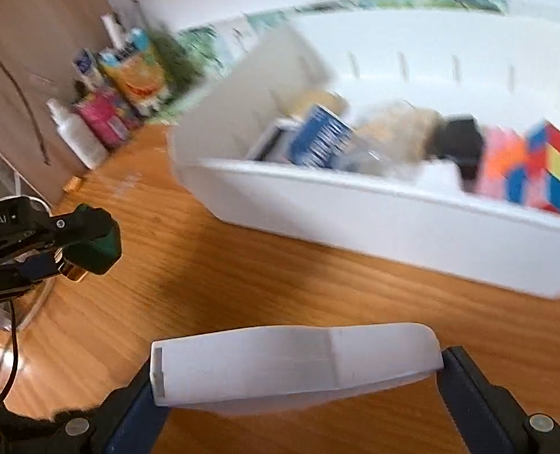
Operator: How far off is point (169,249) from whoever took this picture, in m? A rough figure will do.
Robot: Depth: 0.32 meters.
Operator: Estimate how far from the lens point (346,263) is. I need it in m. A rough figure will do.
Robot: It's 0.25 meters away.
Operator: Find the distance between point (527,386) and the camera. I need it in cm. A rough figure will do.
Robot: Approximately 15 centimeters.
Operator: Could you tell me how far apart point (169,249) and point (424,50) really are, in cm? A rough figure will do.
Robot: approx 33 centimeters
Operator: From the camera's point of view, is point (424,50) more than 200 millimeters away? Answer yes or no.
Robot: yes
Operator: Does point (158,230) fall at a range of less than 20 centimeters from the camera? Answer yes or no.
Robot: no
